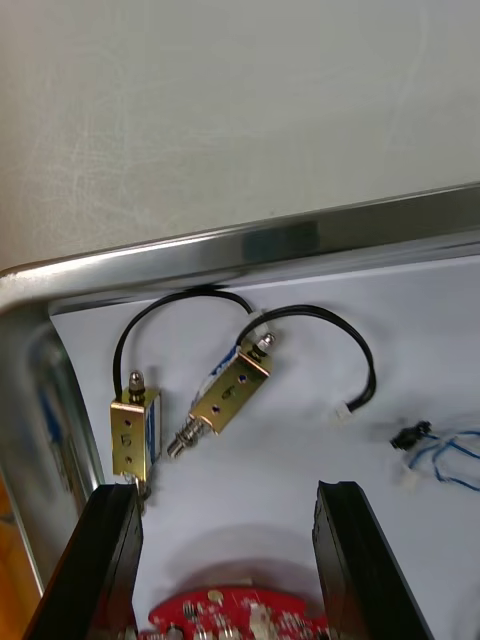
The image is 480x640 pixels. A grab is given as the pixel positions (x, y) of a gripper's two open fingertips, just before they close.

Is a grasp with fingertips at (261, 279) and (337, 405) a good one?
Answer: No

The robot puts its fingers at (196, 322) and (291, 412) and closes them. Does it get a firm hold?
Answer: Yes

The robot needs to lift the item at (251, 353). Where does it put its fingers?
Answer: [[189, 350], [274, 411]]

